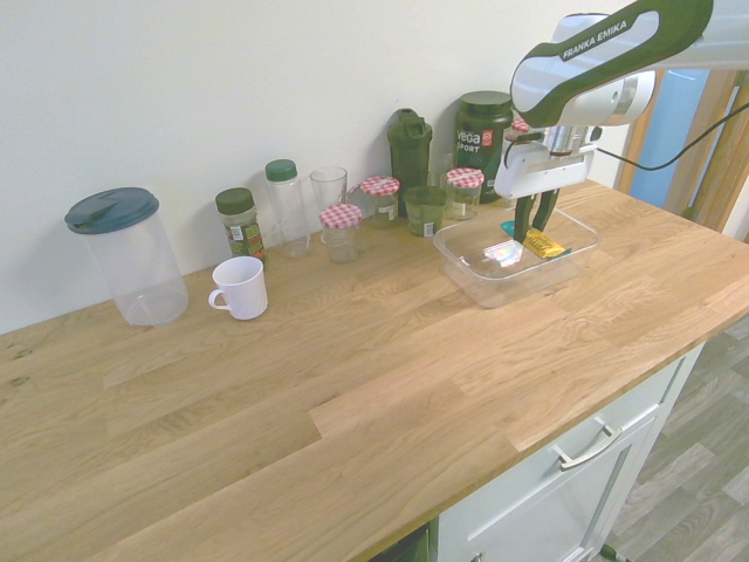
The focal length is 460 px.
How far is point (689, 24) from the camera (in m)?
0.390
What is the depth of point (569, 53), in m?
0.504
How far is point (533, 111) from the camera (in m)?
0.566
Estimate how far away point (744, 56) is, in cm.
39.2
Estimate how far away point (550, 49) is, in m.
0.532
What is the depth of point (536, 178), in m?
0.721
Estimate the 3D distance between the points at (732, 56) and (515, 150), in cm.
30.4
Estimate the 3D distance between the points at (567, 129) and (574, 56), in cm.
18.5
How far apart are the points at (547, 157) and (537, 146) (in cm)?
2.4
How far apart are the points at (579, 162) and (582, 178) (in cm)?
3.5
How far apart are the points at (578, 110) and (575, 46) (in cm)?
8.4
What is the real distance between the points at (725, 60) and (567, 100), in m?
0.153
